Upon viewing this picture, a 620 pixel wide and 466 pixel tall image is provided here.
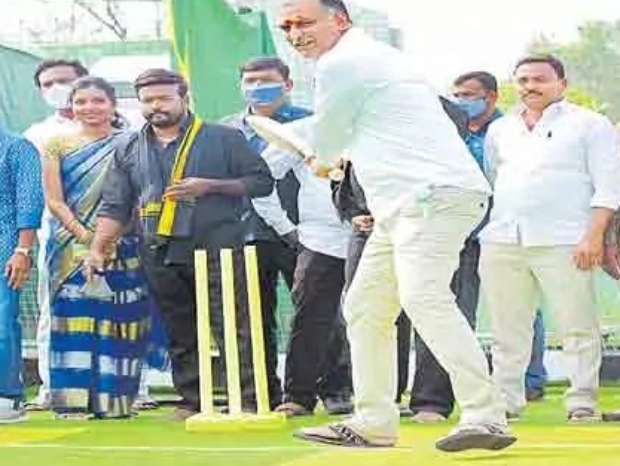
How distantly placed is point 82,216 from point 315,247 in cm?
139

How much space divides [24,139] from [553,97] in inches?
117

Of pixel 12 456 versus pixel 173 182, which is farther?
pixel 173 182

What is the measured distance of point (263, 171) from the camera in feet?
34.3

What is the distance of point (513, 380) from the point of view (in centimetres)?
1016

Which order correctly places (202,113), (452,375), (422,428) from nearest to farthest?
(452,375) < (422,428) < (202,113)

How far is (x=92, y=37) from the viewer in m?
26.3

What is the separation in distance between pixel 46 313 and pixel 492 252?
9.40 ft

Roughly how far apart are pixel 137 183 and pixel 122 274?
0.57 metres

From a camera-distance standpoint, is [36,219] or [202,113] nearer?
[36,219]

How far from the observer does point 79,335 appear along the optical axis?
35.5 ft

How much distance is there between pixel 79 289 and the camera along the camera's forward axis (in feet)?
35.6

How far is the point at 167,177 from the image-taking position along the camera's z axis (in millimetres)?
10450

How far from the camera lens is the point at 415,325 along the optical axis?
25.4 ft

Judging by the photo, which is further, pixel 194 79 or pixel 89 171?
pixel 194 79

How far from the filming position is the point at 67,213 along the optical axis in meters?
11.0

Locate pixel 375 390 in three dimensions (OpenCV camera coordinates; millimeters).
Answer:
(270, 652, 8058)

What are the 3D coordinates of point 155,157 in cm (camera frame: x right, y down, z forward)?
(-84, -41, 1050)

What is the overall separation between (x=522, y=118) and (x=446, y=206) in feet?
8.65

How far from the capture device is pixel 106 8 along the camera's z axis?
792 inches

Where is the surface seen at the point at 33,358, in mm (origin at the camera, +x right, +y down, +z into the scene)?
(-2030, 917, 14229)

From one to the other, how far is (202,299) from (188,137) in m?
1.12

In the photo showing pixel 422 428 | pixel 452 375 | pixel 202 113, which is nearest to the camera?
pixel 452 375
